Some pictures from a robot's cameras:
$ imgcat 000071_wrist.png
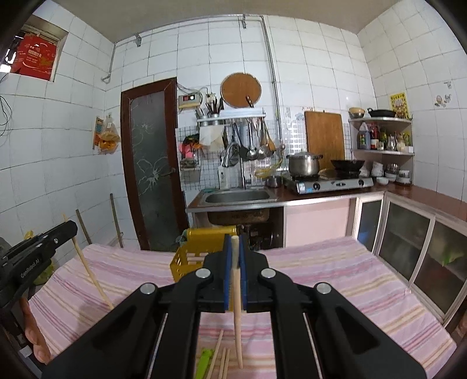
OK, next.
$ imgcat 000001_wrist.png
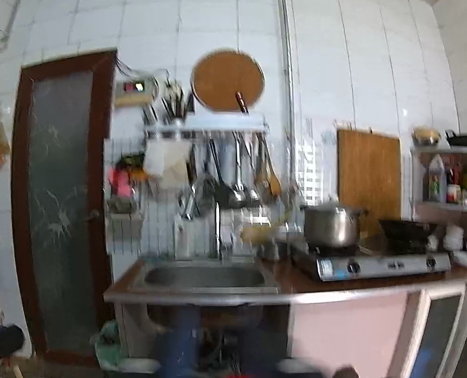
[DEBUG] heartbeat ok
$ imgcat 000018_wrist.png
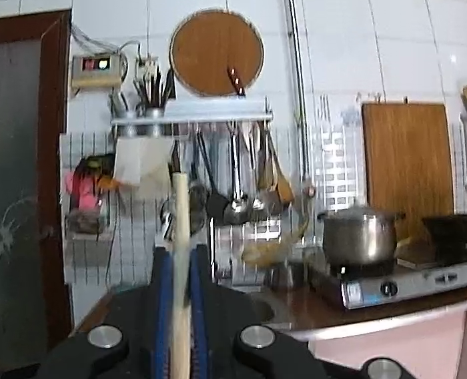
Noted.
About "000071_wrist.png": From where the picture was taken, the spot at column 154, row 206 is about 5.7 ft away.
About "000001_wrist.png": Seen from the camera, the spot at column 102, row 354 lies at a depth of 3.4 ft.
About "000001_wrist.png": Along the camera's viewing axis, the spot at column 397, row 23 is 5.3 ft out.
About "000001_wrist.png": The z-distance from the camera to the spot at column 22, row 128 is 4.5 ft.
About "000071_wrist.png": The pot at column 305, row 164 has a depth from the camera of 4.0 ft.
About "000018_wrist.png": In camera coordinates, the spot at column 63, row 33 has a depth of 5.0 ft.
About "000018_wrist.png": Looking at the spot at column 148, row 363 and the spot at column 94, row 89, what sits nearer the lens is the spot at column 148, row 363.
